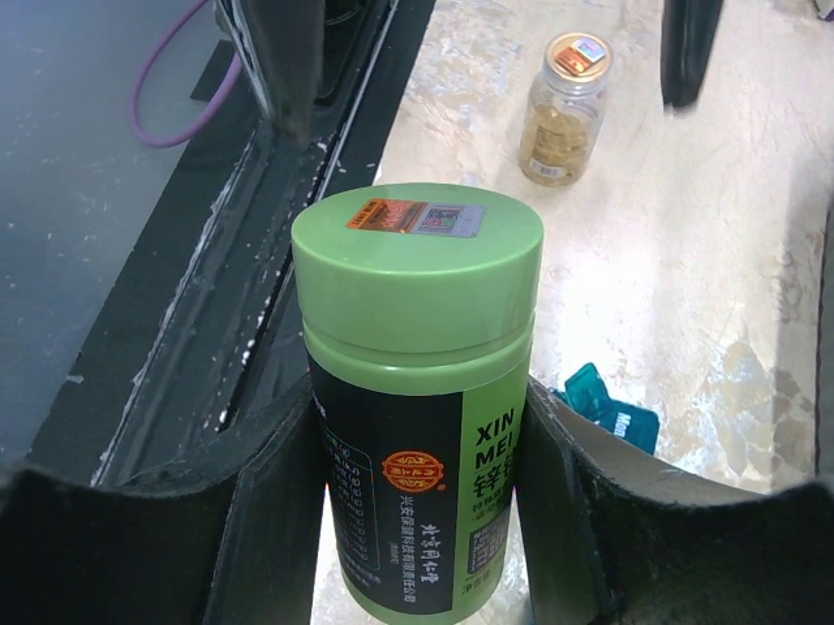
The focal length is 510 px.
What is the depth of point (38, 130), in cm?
40.7
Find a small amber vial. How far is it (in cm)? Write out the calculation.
Location: (566, 103)
Edge pixels: (552, 185), (579, 32)
Span in pixels = sqrt((579 - 552)^2 + (185 - 32)^2) = 155 px
Real span ≈ 10.0 cm
Distance = focal length * real span / span in pixels = 510 * 10.0 / 155 = 32.9 cm
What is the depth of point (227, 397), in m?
0.326
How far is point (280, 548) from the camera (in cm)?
9.2
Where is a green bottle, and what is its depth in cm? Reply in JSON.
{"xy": [418, 274], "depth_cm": 8.1}
